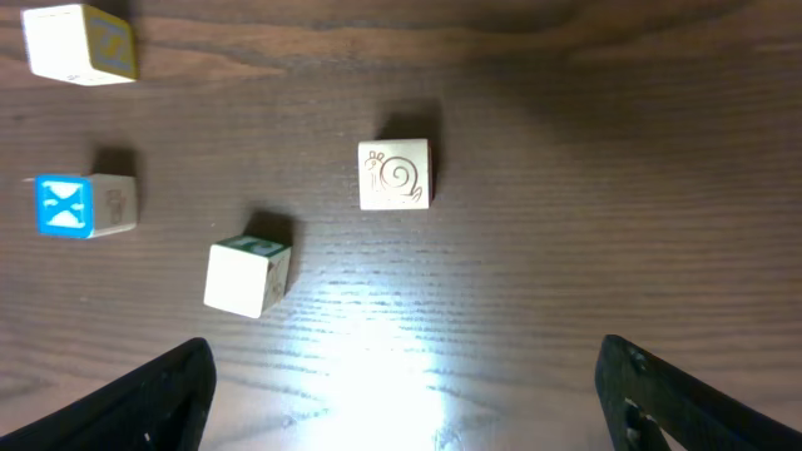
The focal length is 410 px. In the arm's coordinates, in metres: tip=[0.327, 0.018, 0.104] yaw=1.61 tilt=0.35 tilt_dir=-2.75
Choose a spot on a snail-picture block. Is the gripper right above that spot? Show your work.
Snail-picture block: at (394, 158)
Spot straight below the gripper: (426, 268)
Error right in the picture ≈ -0.013 m
Error up in the picture ≈ 0.054 m
Picture right, in the arm's axes = (cos(yaw), sin(yaw)) = (cos(1.61), sin(1.61)) = (-0.039, 0.999)
Picture up, in the arm's axes = (-sin(yaw), cos(yaw)) = (-0.999, -0.039)
Move = error right · picture right + error up · picture up = -0.013 · (-0.039, 0.999) + 0.054 · (-0.999, -0.039) = (-0.053, -0.015) m
Target = tip + move = (0.327, 0.018) + (-0.053, -0.015) = (0.274, 0.003) m
Distance to move = √((-0.053)² + (-0.015)²) = 0.055 m
Lined up (within 0.02 m)? 0.055 ≥ 0.02, so no
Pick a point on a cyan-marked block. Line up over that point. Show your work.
Cyan-marked block: at (84, 204)
Spot straight below the gripper: (426, 268)
Error right in the picture ≈ -0.167 m
Error up in the picture ≈ 0.033 m
Picture right, in the arm's axes = (cos(yaw), sin(yaw)) = (cos(1.61), sin(1.61)) = (-0.039, 0.999)
Picture up, in the arm's axes = (-sin(yaw), cos(yaw)) = (-0.999, -0.039)
Move = error right · picture right + error up · picture up = -0.167 · (-0.039, 0.999) + 0.033 · (-0.999, -0.039) = (-0.026, -0.168) m
Target = tip + move = (0.327, 0.018) + (-0.026, -0.168) = (0.301, -0.150) m
Distance to move = √((-0.026)² + (-0.168)²) = 0.170 m
Lined up to begin with (within 0.02 m)? 0.170 ≥ 0.02, so no
